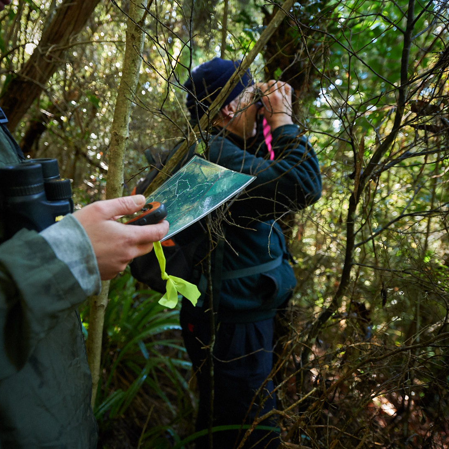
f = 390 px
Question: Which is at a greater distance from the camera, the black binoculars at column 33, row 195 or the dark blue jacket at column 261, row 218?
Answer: the dark blue jacket

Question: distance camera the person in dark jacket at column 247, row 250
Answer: 112.6 cm

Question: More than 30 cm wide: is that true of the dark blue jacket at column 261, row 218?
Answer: yes

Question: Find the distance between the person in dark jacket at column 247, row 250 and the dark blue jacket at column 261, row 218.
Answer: 10.7 cm

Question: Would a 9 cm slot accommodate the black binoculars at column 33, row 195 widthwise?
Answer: no

